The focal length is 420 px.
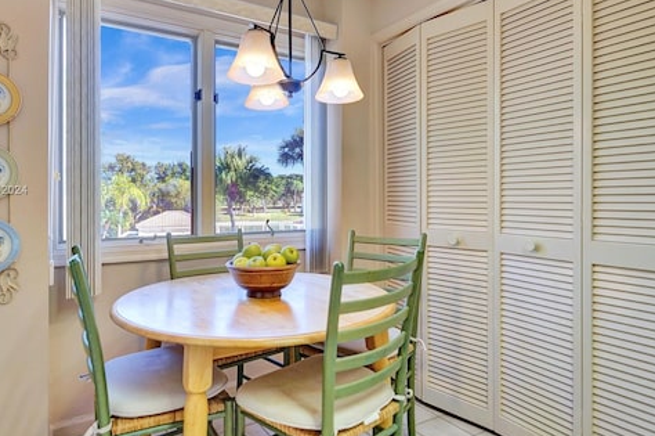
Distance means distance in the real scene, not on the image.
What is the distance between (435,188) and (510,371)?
981mm

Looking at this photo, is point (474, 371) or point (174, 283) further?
point (474, 371)

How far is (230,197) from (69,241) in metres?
0.95

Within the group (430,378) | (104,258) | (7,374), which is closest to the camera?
(7,374)

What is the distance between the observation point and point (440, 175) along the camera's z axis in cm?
243

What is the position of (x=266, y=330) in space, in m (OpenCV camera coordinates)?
(-0.20, 0.35, 1.35)

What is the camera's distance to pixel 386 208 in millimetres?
2830

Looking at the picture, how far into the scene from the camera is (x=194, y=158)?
2.47 metres

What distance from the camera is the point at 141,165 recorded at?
231 centimetres

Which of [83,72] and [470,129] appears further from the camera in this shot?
[470,129]

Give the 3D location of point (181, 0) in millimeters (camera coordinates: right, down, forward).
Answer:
(-786, -1169, 2156)

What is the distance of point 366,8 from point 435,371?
2303 millimetres

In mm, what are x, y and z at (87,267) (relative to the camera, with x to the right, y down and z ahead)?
(-1157, 239, 1973)

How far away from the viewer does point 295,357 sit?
223 centimetres

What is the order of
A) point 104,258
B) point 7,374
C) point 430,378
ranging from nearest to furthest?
point 7,374
point 104,258
point 430,378

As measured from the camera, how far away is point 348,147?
9.15 ft

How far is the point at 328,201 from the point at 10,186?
5.66ft

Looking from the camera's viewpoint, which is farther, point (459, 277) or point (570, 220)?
point (459, 277)

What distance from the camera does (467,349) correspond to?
7.72 ft

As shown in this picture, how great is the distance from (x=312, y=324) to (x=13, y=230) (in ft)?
4.37

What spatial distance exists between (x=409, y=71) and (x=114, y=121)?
1.75 meters

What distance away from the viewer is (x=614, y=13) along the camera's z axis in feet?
5.67

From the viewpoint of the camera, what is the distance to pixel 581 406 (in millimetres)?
1896
